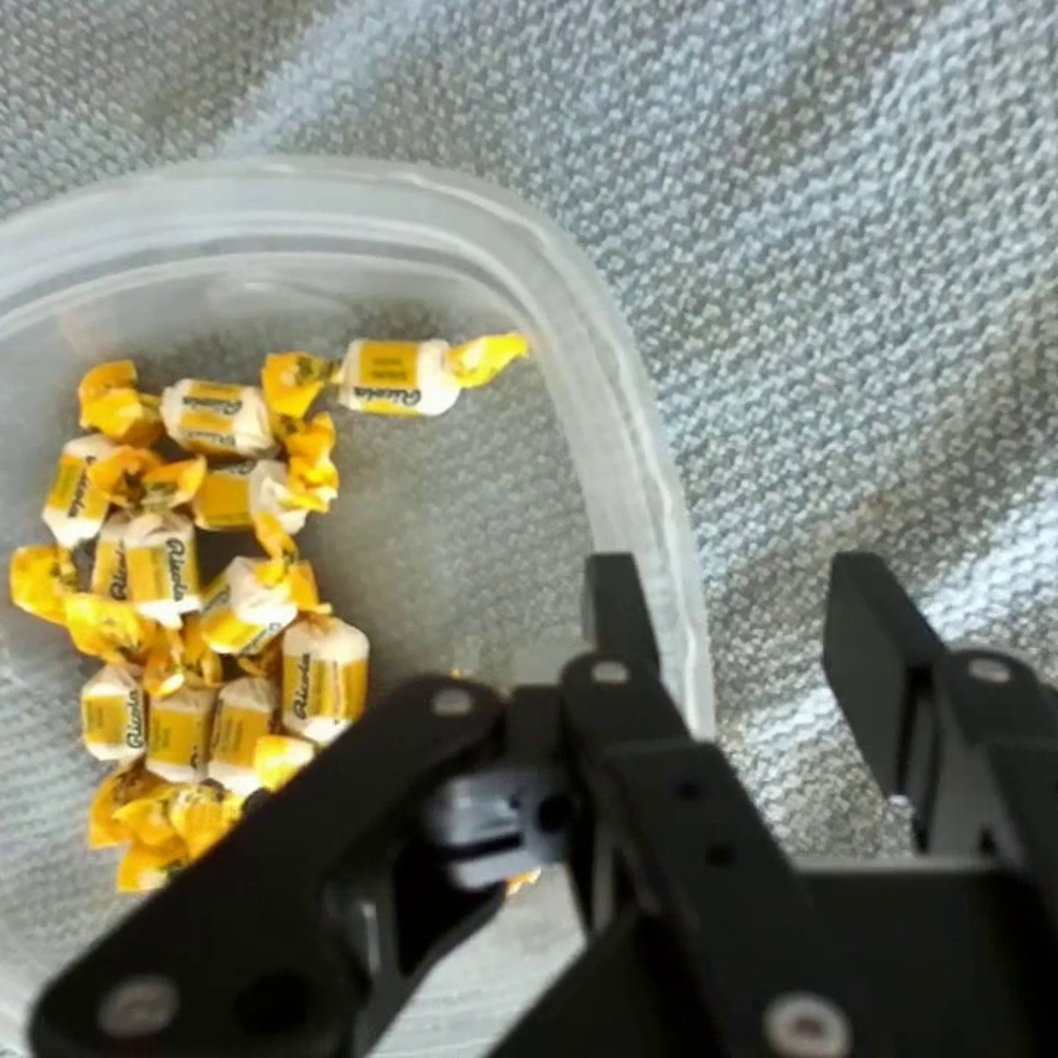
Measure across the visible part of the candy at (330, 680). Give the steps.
True size ≈ 1.8 cm
Edges: (282, 680), (366, 680)
Apparent size = 366 - 282 = 84 px
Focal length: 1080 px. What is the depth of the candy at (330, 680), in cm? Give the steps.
Depth = focal length · true size / apparent size = 1080 · 1.8 / 84 = 23.1 cm
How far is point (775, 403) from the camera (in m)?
0.214
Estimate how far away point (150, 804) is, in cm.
24.5
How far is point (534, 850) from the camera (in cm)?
12.2
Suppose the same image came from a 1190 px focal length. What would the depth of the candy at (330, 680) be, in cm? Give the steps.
Depth = focal length · true size / apparent size = 1190 · 1.8 / 84 = 25.5 cm
